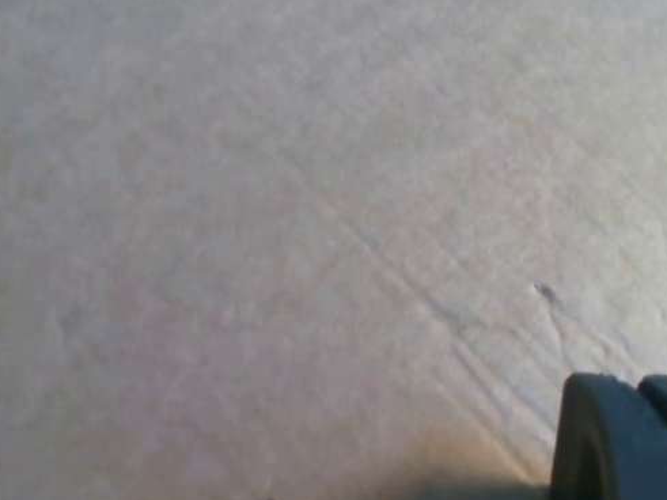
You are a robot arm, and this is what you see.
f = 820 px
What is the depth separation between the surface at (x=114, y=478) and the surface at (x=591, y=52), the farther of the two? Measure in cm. 6.6
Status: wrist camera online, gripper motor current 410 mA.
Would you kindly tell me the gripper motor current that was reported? The reported gripper motor current is 410 mA.
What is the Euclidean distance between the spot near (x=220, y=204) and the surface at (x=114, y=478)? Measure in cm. 3.8
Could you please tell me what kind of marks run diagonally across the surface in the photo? Thin creases or lines
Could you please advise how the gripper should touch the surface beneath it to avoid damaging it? Lightly, without scraping or dragging
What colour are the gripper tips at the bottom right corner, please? Dark blue-black
